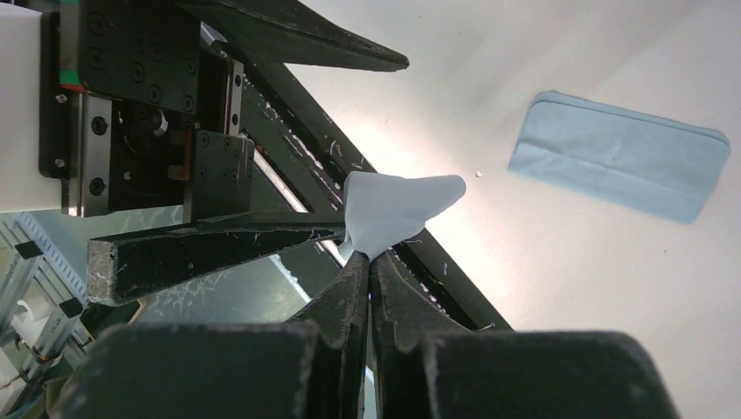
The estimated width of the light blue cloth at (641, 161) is 67 millimetres.
